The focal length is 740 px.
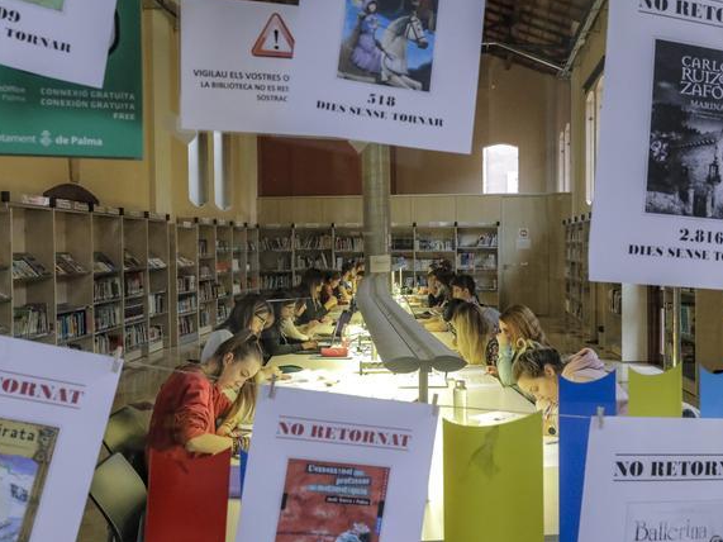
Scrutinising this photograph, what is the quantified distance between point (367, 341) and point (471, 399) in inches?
70.4

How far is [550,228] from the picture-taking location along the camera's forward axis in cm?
1272

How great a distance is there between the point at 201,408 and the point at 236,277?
1275cm

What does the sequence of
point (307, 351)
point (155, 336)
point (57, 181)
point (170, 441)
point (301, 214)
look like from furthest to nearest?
point (301, 214)
point (155, 336)
point (57, 181)
point (307, 351)
point (170, 441)

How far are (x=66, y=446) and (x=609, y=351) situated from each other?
33.6 ft

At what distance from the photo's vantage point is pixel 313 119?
109cm

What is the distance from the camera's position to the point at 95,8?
1.04 meters

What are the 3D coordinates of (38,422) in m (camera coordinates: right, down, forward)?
(-0.44, 0.20, 1.01)

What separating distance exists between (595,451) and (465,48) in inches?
24.9

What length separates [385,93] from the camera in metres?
1.09

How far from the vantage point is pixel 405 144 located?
1.09 meters

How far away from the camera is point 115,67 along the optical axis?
1.51 meters

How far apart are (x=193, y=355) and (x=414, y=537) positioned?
72.9 inches

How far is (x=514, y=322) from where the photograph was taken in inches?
165

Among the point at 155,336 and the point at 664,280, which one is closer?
the point at 664,280

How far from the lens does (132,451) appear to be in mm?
1599

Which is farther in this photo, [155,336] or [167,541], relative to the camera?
[155,336]

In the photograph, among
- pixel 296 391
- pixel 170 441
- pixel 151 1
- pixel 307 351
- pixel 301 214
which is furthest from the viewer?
pixel 301 214

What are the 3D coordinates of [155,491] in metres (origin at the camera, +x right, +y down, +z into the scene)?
(-0.30, 0.33, 1.10)

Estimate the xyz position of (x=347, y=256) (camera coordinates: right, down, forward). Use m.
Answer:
(-0.27, -0.29, 14.95)

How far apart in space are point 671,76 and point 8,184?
7.97 m

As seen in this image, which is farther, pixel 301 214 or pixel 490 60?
pixel 301 214

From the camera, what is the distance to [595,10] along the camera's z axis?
2526 millimetres
